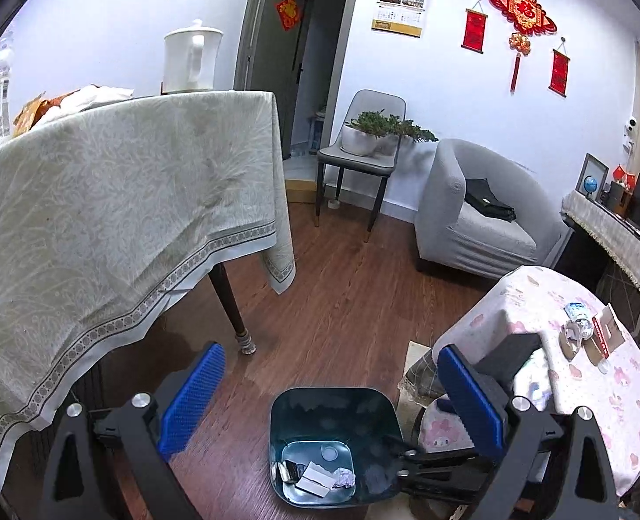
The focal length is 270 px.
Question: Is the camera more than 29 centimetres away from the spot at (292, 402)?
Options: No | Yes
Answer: Yes

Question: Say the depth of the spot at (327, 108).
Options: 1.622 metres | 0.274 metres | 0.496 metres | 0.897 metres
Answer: 1.622 metres

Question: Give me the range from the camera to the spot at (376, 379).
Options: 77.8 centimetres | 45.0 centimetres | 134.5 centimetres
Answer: 77.8 centimetres

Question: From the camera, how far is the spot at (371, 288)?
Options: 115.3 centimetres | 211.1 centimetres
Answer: 115.3 centimetres

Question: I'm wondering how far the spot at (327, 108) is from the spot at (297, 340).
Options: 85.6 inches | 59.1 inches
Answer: 59.1 inches

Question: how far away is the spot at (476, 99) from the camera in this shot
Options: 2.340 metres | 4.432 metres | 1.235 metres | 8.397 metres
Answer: 1.235 metres

